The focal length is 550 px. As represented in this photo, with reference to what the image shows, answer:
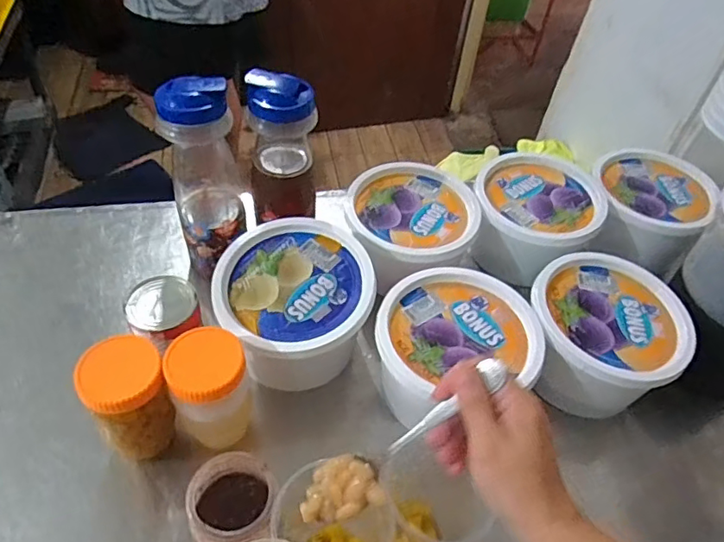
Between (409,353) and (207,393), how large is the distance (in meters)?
0.202

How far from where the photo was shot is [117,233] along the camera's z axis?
0.796 meters

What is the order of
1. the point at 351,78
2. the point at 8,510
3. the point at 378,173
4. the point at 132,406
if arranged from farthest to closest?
the point at 351,78, the point at 378,173, the point at 8,510, the point at 132,406

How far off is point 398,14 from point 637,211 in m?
1.877

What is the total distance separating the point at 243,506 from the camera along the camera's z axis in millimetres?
471

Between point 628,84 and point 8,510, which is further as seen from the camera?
point 628,84

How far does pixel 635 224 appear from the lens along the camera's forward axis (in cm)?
73.9

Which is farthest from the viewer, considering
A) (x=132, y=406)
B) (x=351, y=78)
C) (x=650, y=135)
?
(x=351, y=78)

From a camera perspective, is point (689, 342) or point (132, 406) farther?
point (689, 342)

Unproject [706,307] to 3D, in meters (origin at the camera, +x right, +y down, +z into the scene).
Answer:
(0.410, 0.044, 0.651)

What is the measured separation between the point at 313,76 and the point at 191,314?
197.1 centimetres

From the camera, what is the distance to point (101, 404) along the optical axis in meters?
0.473

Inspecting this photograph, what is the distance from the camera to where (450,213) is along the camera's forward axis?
716mm

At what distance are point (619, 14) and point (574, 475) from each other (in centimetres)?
116.9

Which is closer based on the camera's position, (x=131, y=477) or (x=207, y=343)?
(x=207, y=343)

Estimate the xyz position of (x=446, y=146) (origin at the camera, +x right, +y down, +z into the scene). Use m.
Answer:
(0.435, -0.645, 2.826)

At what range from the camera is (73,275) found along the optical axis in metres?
0.733

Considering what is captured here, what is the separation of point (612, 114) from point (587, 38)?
0.220 m

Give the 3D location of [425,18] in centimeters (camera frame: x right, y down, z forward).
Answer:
(27.8, -110.7, 239.6)

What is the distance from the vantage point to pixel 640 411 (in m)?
0.673

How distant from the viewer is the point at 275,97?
594 millimetres

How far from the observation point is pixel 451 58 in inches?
103.00

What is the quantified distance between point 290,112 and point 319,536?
42.7 cm
